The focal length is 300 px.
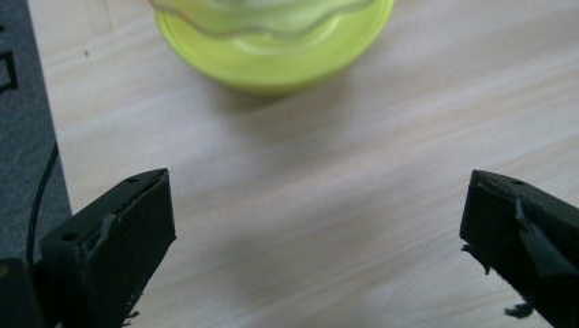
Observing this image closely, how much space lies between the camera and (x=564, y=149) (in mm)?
136

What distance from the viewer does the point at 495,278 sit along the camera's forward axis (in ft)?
0.410

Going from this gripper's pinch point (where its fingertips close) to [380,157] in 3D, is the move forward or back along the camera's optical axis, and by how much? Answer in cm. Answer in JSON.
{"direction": "forward", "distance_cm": 2.1}

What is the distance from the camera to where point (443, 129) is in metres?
0.138

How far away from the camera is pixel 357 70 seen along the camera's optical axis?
0.143 metres

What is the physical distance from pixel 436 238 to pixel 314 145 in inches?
2.63

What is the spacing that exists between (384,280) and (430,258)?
2.2 centimetres

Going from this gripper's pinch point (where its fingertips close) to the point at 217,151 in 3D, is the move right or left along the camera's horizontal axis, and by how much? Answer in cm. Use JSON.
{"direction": "left", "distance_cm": 4.2}

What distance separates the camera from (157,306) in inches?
4.82

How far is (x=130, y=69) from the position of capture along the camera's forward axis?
0.143m

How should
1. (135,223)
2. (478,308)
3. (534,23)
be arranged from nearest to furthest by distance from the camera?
(135,223), (478,308), (534,23)

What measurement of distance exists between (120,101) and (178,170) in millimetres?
44

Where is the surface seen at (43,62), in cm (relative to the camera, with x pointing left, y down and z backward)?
(12.0, -5.0, -14.4)

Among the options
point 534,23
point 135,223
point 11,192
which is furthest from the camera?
point 11,192

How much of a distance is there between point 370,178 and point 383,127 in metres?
0.025

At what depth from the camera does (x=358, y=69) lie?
0.143 metres

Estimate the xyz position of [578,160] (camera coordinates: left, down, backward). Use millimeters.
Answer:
(-132, -2, -135)

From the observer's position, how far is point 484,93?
0.463 ft

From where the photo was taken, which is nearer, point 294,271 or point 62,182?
point 294,271

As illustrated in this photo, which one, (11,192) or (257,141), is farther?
(11,192)

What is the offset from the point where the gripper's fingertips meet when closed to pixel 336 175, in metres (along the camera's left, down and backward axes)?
(-0.012, -0.002, -0.020)

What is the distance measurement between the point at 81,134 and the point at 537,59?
22.2 cm

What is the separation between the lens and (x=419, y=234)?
0.129 meters

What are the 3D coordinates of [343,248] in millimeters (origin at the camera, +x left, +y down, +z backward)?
(-23, 36, -128)

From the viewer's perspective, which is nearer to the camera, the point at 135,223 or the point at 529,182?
the point at 135,223

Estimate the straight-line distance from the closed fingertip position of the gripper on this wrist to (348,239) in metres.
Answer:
0.033

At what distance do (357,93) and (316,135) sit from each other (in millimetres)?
29
